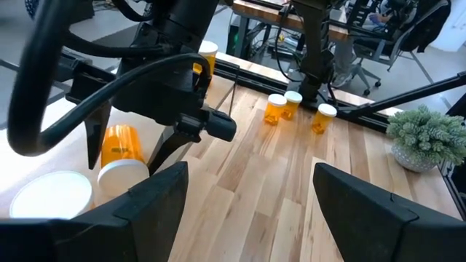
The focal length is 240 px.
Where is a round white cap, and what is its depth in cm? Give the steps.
Pixel: (328, 110)
Edge pixels: (318, 106), (336, 113)
Span in the image = sqrt((336 - 318)^2 + (113 - 106)^2) = 19 px
Real span ≈ 4.6 cm
Depth = focal length * real span / span in the image = 240 * 4.6 / 19 = 58.1 cm
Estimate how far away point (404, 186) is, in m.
0.51
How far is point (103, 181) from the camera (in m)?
0.24
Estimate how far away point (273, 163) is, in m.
0.50
